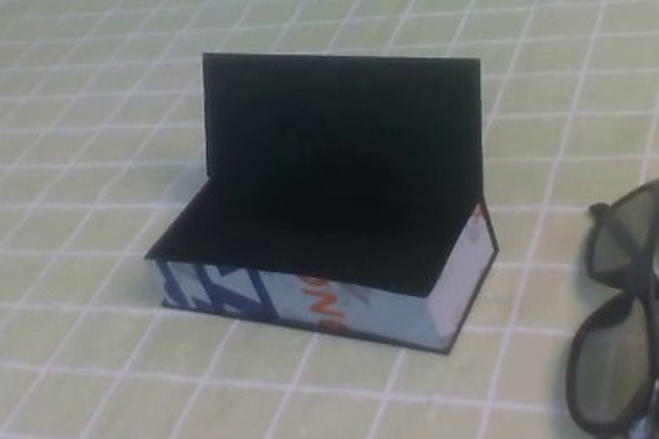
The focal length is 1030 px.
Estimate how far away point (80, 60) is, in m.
0.819
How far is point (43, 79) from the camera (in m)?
0.807
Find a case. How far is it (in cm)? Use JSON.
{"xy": [341, 182], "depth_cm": 51.4}
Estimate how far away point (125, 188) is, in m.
0.654
